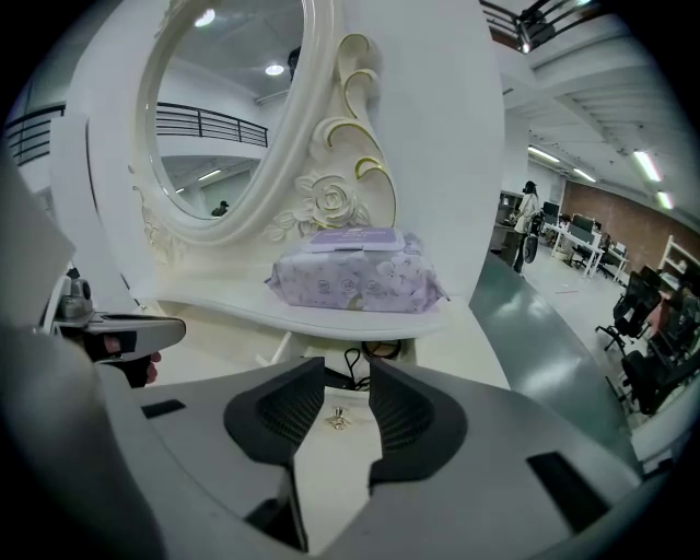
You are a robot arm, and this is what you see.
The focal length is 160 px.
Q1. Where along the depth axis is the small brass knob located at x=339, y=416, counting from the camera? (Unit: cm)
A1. 12.2 cm

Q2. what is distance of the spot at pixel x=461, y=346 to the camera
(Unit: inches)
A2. 8.4 in

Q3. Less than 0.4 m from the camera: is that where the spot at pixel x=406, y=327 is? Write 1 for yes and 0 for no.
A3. 1

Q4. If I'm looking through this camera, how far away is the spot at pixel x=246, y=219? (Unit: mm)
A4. 230 mm

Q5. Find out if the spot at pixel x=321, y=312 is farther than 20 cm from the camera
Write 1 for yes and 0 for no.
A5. 0

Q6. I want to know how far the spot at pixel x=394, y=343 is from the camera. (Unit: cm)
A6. 19.6 cm

